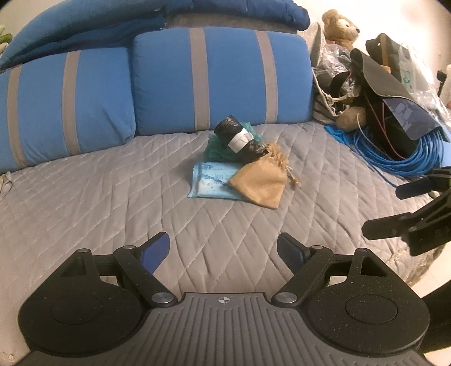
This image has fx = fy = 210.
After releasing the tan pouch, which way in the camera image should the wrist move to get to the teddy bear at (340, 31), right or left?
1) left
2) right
2) right
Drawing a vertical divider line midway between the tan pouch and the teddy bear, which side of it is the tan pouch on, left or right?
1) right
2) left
2) left
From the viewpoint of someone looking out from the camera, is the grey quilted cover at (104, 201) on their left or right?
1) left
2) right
1) left
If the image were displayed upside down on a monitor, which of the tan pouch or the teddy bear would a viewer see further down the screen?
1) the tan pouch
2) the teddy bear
2) the teddy bear
